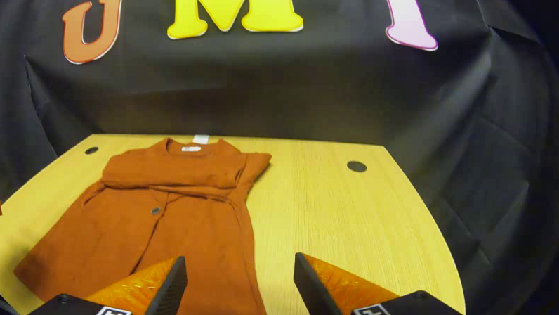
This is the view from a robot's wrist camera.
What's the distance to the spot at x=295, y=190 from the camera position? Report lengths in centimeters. 48 cm
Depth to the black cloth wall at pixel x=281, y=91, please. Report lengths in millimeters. 585 mm
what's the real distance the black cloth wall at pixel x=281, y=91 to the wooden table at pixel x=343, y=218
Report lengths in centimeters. 39 cm
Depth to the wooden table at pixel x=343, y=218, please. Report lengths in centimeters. 41 cm
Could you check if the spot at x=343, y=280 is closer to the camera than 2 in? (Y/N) N
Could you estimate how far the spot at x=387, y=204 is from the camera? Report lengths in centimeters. 44 cm
